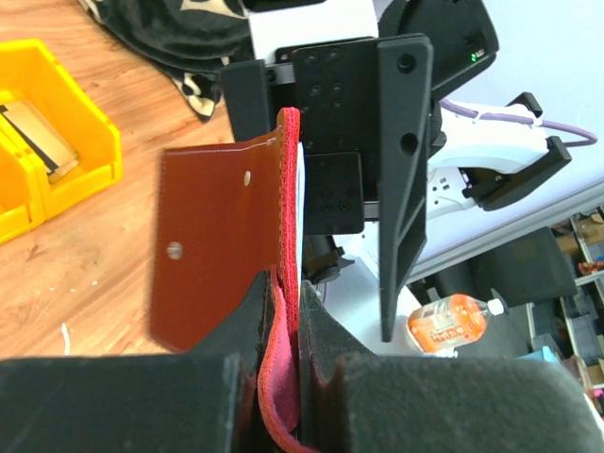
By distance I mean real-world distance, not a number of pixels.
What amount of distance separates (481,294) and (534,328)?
2915 millimetres

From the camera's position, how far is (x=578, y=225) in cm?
555.8

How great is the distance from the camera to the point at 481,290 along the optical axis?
2.501m

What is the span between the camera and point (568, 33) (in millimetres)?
660

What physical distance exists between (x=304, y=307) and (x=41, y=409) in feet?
0.271

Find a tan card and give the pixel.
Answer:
(39, 142)

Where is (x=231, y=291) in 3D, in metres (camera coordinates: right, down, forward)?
(-0.027, 0.025, 0.156)

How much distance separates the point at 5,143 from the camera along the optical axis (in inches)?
14.97

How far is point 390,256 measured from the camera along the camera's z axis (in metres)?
0.166

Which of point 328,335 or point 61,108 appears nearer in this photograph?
point 328,335

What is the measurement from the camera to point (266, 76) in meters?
0.185

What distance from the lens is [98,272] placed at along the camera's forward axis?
0.473 m

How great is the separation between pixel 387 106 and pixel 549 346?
5165 mm

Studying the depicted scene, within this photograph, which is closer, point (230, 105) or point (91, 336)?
point (230, 105)

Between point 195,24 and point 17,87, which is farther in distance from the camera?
point 195,24

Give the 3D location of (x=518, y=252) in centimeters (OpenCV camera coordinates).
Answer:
(140.5, 16.9, 267.1)

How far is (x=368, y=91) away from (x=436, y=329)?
821 millimetres

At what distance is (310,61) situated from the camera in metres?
0.184
